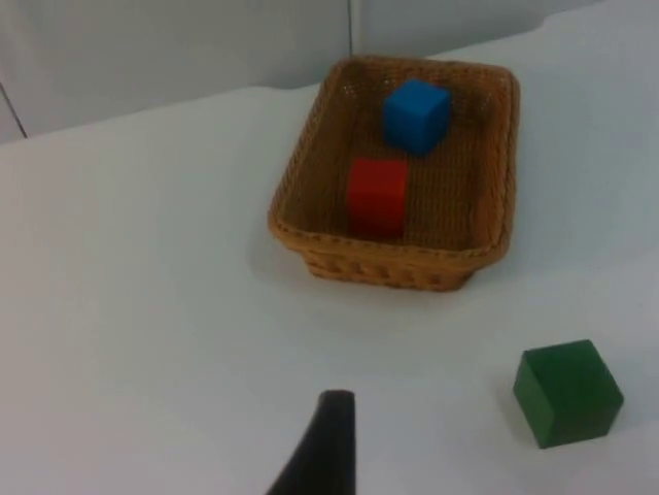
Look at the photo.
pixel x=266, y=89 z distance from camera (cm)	77
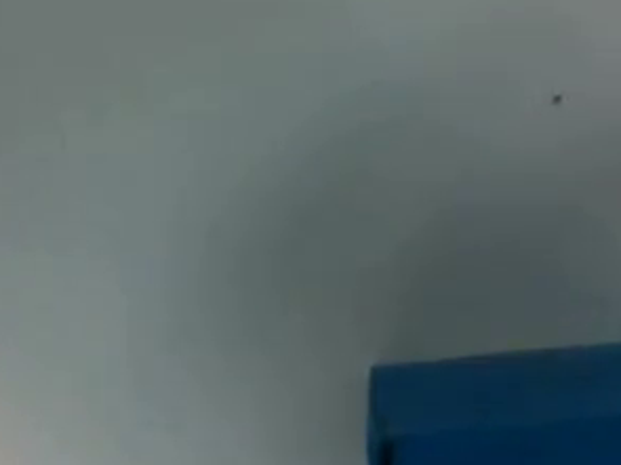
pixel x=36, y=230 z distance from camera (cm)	18
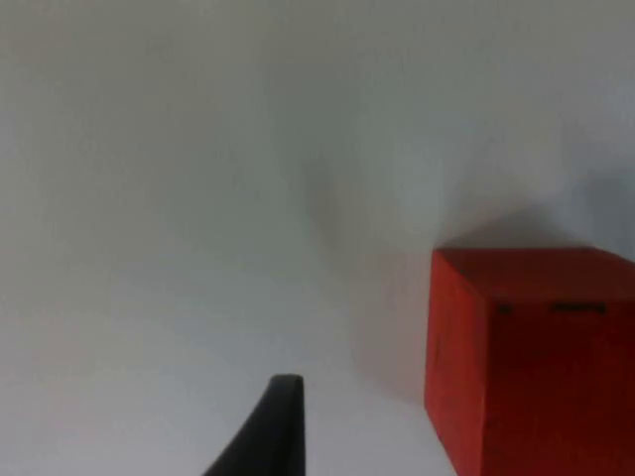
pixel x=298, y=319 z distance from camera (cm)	18
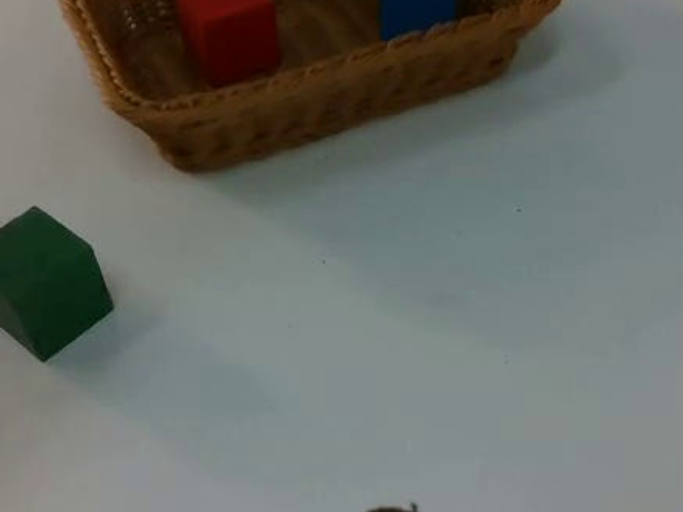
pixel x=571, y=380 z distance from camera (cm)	47
